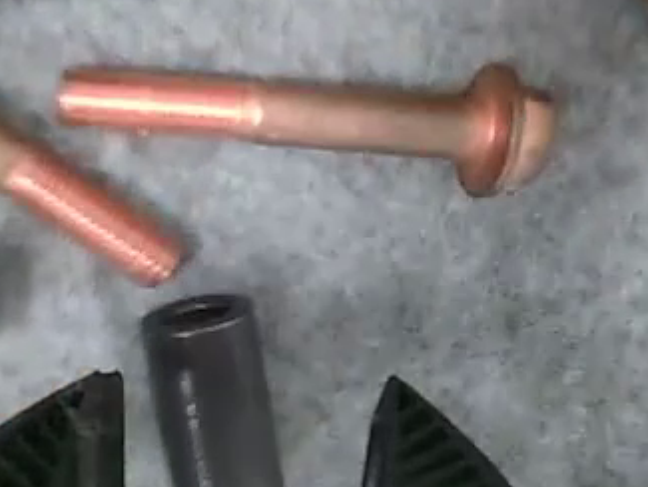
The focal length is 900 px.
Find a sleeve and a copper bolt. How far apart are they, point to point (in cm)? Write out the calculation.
Sleeve: pixel (212, 414), depth ≈ 13.4 cm
Copper bolt: pixel (312, 114), depth ≈ 13.7 cm
Difference in the image plane ≈ 4.8 cm
Depth difference = 13.7 − 13.4 = 0.3 cm
Straight-line distance = √(difference in the image plane² + depth difference²) = √(4.8² + 0.3²) = 4.8 cm
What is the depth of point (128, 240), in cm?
13.7
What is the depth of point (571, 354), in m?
0.16
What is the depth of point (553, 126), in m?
0.14
